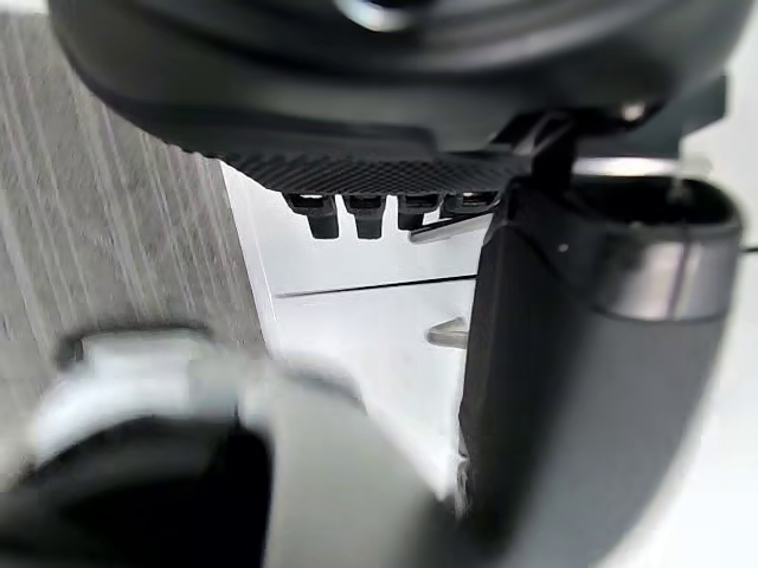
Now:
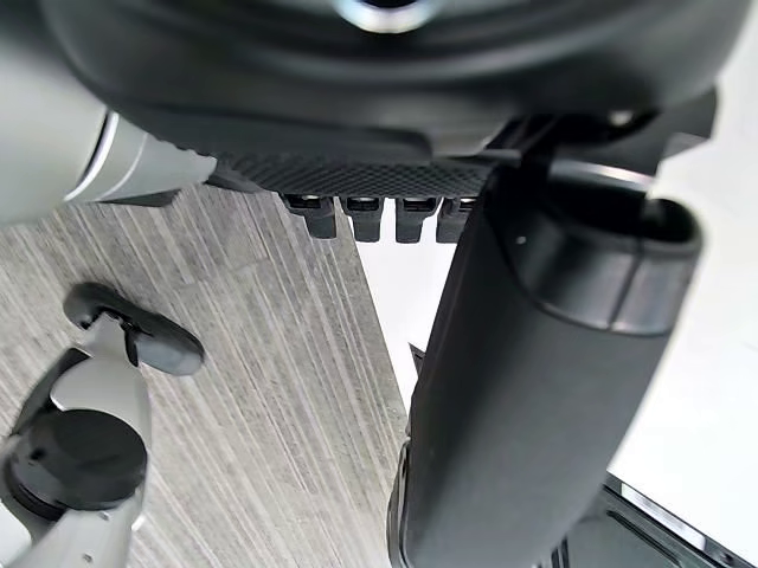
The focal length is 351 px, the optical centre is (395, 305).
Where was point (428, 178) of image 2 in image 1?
on the gripper
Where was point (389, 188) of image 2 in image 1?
on the gripper
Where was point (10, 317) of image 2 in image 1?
out of view
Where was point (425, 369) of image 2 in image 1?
on the gripper
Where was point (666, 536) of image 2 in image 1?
out of view
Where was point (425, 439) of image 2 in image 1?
on the gripper
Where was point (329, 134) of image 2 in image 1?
on the gripper
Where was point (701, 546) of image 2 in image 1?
out of view
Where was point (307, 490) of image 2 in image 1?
out of view
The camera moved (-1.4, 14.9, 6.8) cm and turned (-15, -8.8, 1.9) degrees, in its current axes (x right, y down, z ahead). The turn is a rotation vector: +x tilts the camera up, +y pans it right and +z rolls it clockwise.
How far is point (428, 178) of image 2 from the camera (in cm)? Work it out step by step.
Match in image 1: it moves with the camera, so can't triangulate
Depth by eye ≈ 6.9 cm
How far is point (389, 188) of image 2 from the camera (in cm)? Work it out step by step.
Match in image 1: it moves with the camera, so can't triangulate
Depth by eye ≈ 7.9 cm
